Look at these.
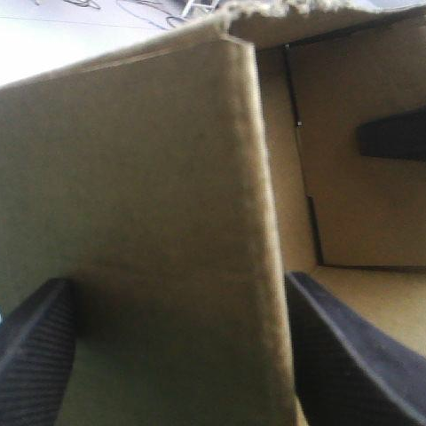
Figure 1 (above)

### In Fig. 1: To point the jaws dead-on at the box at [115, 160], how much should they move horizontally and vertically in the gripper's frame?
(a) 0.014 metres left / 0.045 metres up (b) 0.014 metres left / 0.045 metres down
a

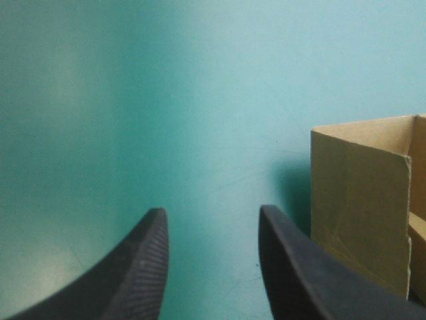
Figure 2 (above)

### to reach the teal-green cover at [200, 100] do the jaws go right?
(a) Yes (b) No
b

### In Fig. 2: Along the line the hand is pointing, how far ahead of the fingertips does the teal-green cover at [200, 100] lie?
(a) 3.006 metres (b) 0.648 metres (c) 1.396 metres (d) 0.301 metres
d

